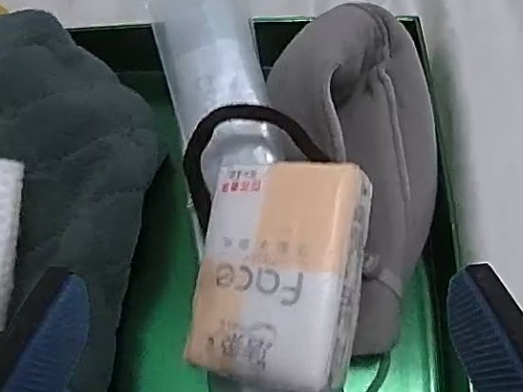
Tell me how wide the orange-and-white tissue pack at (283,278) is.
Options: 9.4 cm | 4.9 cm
4.9 cm
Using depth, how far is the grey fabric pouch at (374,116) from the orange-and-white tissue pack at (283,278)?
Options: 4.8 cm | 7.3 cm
7.3 cm
